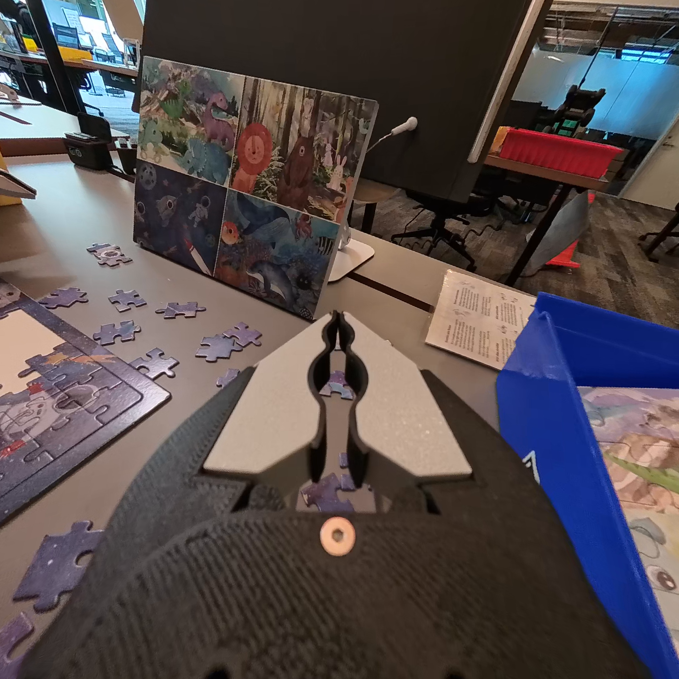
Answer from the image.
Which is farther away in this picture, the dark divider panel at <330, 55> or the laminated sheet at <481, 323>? The laminated sheet
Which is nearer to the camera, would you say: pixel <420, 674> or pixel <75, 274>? Pixel <420, 674>
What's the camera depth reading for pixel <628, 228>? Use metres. About 3.748 m
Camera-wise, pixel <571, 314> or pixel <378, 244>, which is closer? Pixel <571, 314>
